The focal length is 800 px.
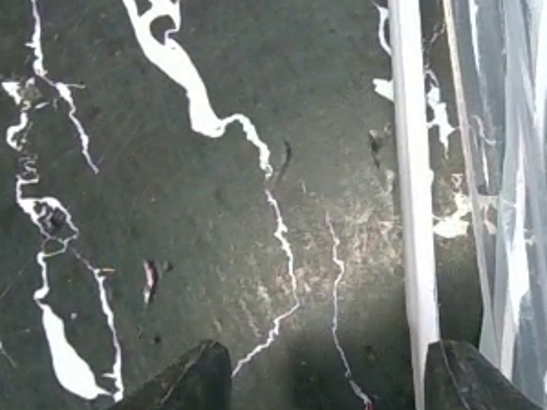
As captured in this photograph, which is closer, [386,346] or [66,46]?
[386,346]

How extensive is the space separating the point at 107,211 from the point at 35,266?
23 millimetres

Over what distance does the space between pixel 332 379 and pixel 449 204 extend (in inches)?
2.04

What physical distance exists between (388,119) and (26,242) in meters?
0.097

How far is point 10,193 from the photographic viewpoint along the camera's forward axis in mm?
213

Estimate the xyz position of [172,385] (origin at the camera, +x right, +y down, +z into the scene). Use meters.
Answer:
(-0.015, 0.027, 0.118)

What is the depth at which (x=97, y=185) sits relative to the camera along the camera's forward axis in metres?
0.209

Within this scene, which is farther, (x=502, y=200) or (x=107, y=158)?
(x=107, y=158)

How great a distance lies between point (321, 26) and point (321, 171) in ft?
0.119

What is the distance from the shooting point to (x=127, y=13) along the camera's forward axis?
0.212 metres

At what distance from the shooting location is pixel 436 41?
0.645 feet

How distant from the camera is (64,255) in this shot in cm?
20.9

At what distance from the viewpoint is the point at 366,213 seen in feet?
0.641

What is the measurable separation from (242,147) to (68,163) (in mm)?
45

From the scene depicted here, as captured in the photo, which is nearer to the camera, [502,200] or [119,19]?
[502,200]

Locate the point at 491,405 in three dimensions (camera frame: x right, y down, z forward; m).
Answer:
(0.029, 0.027, 0.103)

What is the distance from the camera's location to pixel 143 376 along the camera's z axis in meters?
0.202

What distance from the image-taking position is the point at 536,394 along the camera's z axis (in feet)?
0.601

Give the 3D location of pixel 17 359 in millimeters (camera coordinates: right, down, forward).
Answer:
(-65, 40, 209)

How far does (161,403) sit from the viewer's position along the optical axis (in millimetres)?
110
